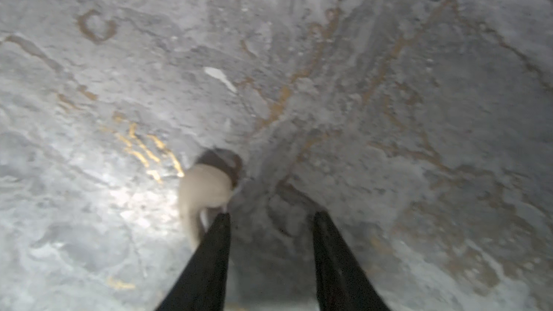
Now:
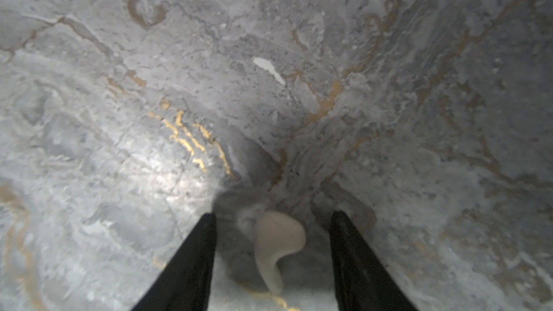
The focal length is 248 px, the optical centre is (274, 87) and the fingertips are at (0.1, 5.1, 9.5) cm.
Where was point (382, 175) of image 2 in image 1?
[334, 174]
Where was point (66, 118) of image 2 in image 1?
[13, 137]
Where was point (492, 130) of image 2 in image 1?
[431, 125]
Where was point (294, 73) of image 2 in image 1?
[245, 80]
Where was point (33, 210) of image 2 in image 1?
out of view
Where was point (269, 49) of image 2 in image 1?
[220, 58]
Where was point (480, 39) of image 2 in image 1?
[413, 42]
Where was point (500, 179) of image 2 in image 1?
[442, 171]
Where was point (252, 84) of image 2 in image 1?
[204, 93]
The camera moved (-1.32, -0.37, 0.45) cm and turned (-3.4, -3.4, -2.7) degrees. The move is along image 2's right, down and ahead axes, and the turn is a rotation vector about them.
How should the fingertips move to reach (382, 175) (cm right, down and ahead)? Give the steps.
In image 1: (334, 174)
Lens distortion: small
Corrected for the turn = (334, 174) rotated by (3.4, 3.4, 2.7) degrees = (345, 162)
Parallax in x = 345 - 382 = -37 px
Pixels from centre = 345 - 274 = 71 px
Depth = (focal length × move right - pixels from centre × move ahead) / parallax = (248 × (-1.32) - 71 × 0.45) / (-37) = (-327.36 - 31.95) / (-37) = -359.31 / (-37) = 9.7 cm
Right of the camera ≈ 4.2 cm
Down from the camera ≈ 3.2 cm
From the fingertips = (right, down, depth) - fingertips = (4.2, 3.2, 9.7) - (0.1, 5.1, 9.5) = (4.1, -1.9, 0.2) cm
Would the fingertips close on that exact spot? maybe
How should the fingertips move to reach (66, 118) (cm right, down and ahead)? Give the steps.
In image 1: (13, 137)
Lens distortion: small
Corrected for the turn = (13, 137) rotated by (3.4, 3.4, 2.7) degrees = (43, 108)
Parallax in x = 43 - 66 = -23 px
Pixels from centre = 43 - 274 = -231 px
Depth = (focal length × move right - pixels from centre × move ahead) / parallax = (248 × (-1.32) - (-231) × 0.45) / (-23) = (-327.36 - (-103.95)) / (-23) = -223.41 / (-23) = 9.7 cm
Right of the camera = (x - centre x) × depth / focal length = (66 - 274) × 9.7 / 248 = -8.1 cm
Down from the camera = (y - centre y) × depth / focal length = (118 - 87) × 9.7 / 248 = 1.2 cm
From the fingertips = (right, down, depth) - fingertips = (-8.1, 1.2, 9.7) - (0.1, 5.1, 9.5) = (-8.2, -3.9, 0.2) cm
Would the fingertips close on that exact spot? no
